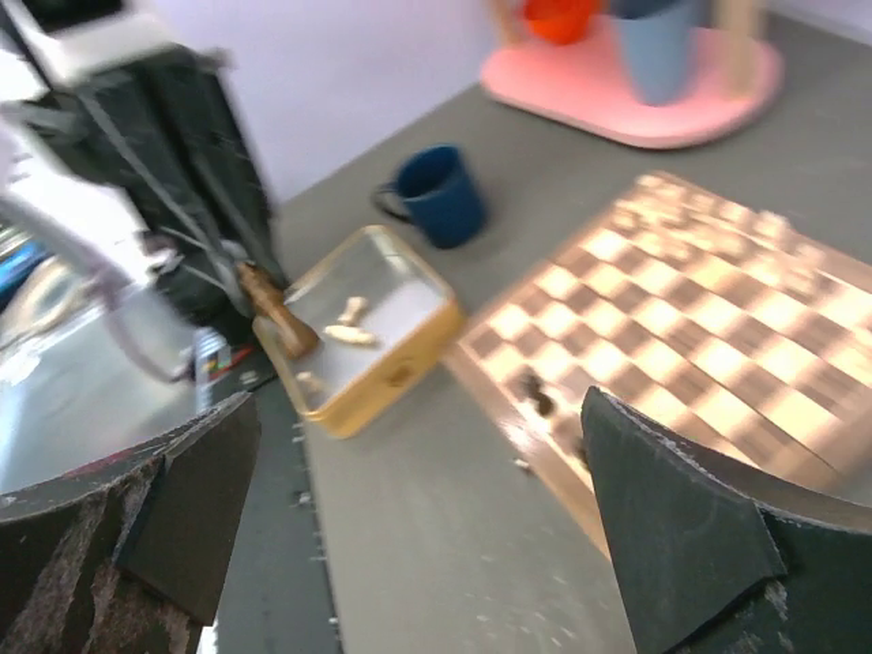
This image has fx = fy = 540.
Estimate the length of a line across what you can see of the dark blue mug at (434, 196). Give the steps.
Actual span: about 11.5 cm
Opposite edges: (404, 163), (471, 237)
Apparent span = sqrt((471 - 404)^2 + (237 - 163)^2) = 100 px
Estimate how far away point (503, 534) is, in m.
0.415
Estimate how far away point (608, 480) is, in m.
0.130
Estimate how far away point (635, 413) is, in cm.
12.6
